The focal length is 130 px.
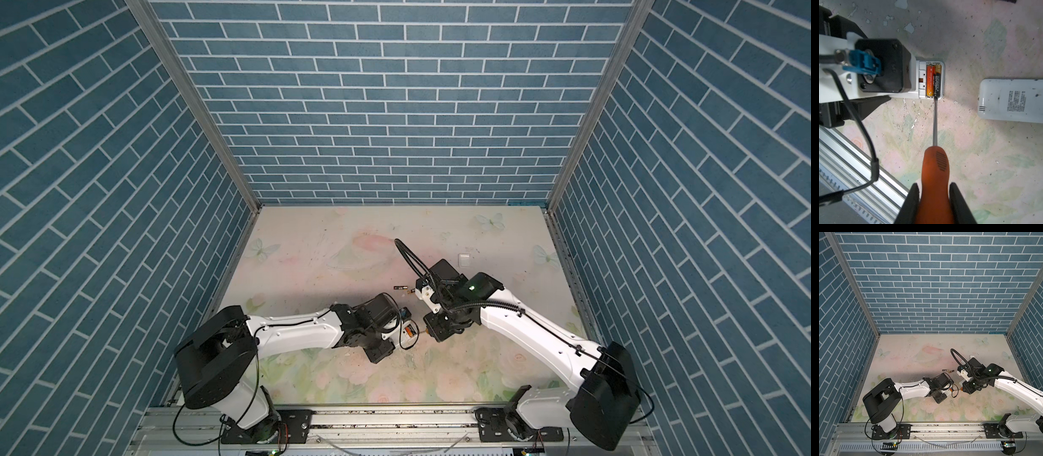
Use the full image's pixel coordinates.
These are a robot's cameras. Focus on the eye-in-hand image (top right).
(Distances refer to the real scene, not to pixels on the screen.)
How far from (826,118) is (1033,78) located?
0.256 metres

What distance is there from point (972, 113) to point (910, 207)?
16.0 cm

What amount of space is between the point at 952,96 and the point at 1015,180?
0.165 meters

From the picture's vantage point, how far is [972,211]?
225 millimetres

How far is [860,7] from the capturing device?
0.696ft

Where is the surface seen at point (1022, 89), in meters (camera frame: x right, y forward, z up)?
(0.120, 0.165, 0.028)

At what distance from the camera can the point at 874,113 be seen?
23.6 centimetres

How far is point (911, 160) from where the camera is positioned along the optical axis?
235 millimetres

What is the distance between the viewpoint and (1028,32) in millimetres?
170

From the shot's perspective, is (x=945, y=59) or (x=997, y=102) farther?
(x=945, y=59)

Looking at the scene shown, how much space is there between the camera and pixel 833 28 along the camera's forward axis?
12.3cm

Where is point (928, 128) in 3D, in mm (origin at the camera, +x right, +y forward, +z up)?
(-3, 218, -28)

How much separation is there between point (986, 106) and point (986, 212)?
0.183 meters

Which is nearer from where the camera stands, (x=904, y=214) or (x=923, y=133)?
(x=904, y=214)

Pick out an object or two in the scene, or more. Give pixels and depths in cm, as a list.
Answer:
- screwdriver (935, 170): 9.1 cm

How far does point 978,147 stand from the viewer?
8.08 inches

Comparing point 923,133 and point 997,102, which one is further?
point 923,133

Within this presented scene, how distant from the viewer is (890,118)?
9.09 inches
